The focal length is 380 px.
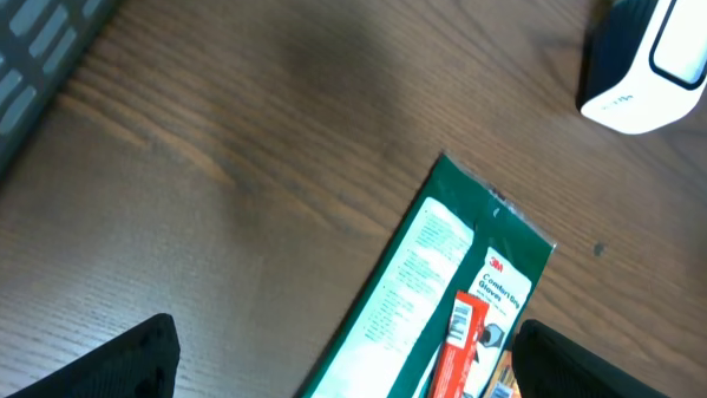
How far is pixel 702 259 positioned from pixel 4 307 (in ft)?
2.120

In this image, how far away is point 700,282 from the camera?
1.437 feet

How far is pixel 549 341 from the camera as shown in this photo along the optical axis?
0.081 meters

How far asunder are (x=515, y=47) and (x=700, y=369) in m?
0.407

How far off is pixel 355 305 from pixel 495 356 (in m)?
0.124

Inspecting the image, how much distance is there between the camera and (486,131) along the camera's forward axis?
0.350 m

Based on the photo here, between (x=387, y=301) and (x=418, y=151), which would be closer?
(x=387, y=301)

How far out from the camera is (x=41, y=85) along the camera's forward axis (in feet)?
0.635

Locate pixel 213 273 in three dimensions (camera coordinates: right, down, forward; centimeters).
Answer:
(-9.4, 5.0, 25.5)

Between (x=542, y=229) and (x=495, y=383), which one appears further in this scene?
(x=542, y=229)

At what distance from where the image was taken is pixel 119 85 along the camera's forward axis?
24.7 centimetres

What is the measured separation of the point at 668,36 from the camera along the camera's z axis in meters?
0.339

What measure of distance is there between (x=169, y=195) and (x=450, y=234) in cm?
20.9

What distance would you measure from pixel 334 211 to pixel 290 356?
107 mm

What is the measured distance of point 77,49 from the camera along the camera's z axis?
0.212 m

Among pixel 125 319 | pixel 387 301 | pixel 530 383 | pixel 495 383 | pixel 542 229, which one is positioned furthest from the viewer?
pixel 542 229

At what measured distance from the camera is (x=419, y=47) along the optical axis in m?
0.334

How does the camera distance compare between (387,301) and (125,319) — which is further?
(387,301)

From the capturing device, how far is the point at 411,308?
0.286 metres

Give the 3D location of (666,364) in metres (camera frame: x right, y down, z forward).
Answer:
(0.332, 0.175, 0.404)

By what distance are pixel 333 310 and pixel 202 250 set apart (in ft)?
0.334

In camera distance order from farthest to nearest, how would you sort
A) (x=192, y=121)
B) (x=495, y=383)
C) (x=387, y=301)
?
1. (x=495, y=383)
2. (x=387, y=301)
3. (x=192, y=121)

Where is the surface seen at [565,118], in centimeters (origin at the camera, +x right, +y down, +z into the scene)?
(21.4, -8.1, 38.7)
